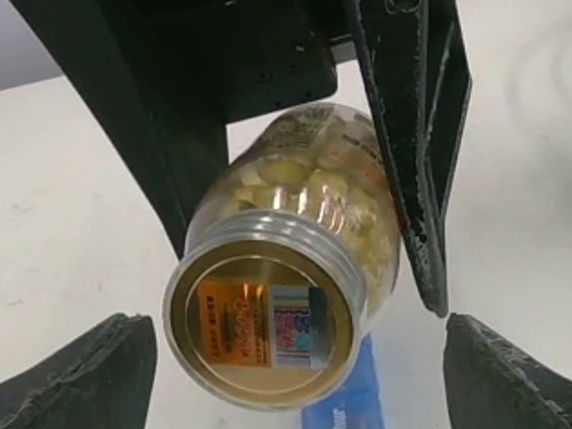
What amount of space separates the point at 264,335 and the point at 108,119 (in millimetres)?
75

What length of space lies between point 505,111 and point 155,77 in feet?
1.158

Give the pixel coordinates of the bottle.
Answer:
(280, 282)

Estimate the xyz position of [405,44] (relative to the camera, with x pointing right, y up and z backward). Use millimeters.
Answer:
(27, 38, -161)

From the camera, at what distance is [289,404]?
0.470 feet

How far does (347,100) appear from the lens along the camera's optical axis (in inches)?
21.63

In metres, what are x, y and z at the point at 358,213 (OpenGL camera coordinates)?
(0.016, 0.000, -0.156)

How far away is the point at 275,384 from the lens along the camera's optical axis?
0.142 metres

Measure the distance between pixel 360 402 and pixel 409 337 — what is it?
0.059m

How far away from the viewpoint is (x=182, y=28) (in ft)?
0.644

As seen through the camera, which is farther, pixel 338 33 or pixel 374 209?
pixel 338 33

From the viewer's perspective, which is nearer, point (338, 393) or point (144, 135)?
point (144, 135)

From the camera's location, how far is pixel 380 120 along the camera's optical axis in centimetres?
16.7

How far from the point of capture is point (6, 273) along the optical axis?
53.5 centimetres

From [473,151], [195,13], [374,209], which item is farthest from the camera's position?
[473,151]

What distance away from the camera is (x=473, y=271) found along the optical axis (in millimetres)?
404

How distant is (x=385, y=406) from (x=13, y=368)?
25.3 centimetres

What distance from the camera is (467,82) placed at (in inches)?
8.40
